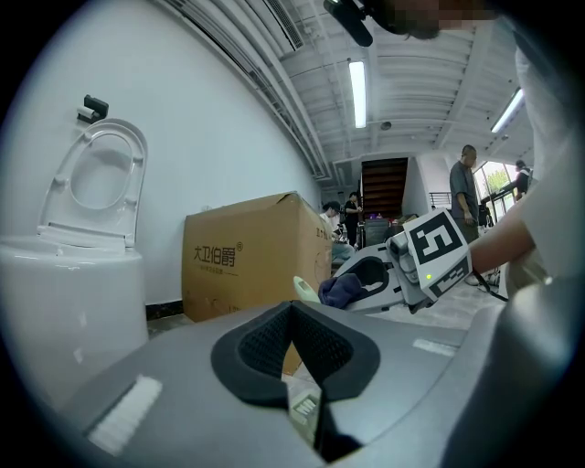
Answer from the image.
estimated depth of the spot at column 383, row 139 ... 249 centimetres
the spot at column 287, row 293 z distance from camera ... 41 centimetres
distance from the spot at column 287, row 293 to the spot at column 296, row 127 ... 269 centimetres
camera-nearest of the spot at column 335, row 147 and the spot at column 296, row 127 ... the spot at column 296, row 127
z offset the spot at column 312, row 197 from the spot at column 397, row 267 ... 327 centimetres
